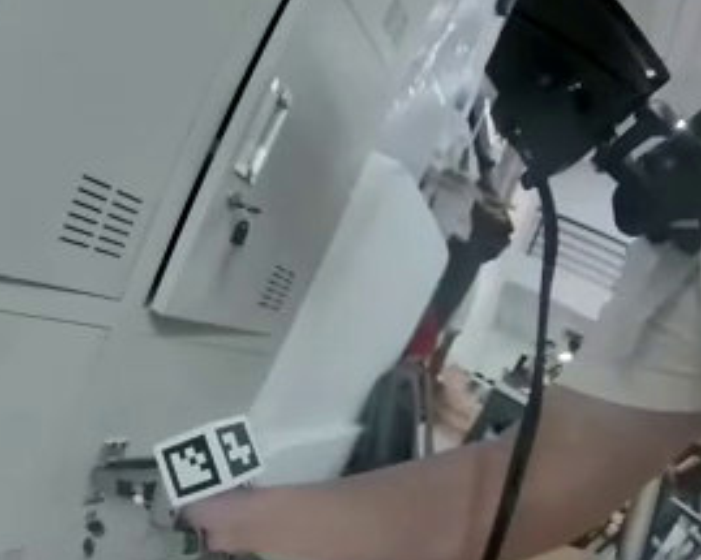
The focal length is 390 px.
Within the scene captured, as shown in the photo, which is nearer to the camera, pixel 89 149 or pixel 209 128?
pixel 89 149

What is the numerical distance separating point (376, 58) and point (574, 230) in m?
6.20

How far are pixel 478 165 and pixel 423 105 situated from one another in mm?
720

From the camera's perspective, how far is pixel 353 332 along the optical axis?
76.3 centimetres

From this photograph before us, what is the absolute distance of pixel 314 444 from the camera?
2.457ft

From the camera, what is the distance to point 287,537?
0.31 m

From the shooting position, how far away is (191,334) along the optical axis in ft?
1.48

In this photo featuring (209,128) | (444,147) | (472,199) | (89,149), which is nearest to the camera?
(89,149)

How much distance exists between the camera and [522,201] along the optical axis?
5845 millimetres

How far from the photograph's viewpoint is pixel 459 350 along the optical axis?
18.029 ft

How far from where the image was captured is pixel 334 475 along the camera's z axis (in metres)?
0.96

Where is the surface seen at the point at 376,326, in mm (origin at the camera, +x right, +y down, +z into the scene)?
(57, 98, 860)

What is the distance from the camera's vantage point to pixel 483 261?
5.688 ft

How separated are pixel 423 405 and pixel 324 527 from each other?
74.1cm

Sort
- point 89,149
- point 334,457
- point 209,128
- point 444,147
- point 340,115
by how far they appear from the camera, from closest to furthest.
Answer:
point 89,149 < point 209,128 < point 340,115 < point 334,457 < point 444,147

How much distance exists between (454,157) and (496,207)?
0.38 metres

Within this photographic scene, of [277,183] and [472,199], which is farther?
[472,199]

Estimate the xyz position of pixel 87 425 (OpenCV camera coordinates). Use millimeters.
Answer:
(-286, 158, 347)

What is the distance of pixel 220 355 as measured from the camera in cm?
51.4

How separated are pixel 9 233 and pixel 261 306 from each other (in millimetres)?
353

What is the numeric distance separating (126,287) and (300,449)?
0.50m

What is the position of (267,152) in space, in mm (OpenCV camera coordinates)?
(-86, -143, 433)

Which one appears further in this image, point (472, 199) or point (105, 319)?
point (472, 199)
